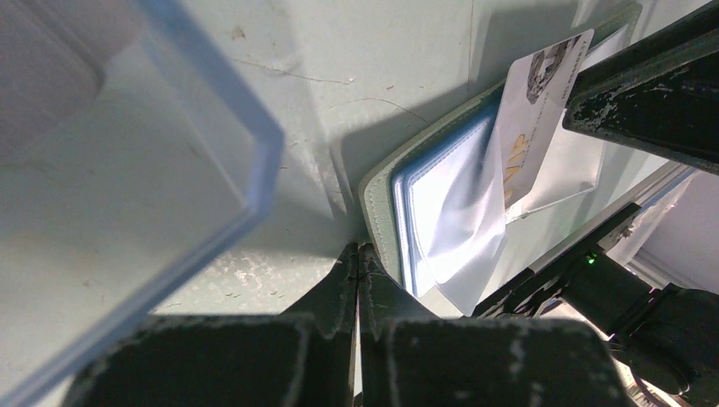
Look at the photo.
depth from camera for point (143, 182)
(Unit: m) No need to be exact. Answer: Point (143, 182) lies at roughly 0.09 meters from the camera.
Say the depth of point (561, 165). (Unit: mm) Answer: The distance from the camera to point (561, 165) is 212 millimeters.
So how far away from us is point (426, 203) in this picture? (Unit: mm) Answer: Point (426, 203) lies at roughly 139 millimeters from the camera.
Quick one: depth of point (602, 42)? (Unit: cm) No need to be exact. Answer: In camera coordinates, point (602, 42) has a depth of 16 centimeters.
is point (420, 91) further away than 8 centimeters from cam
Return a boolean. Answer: true
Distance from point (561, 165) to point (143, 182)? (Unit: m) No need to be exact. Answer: The distance from point (143, 182) to point (561, 165) is 0.21 meters.
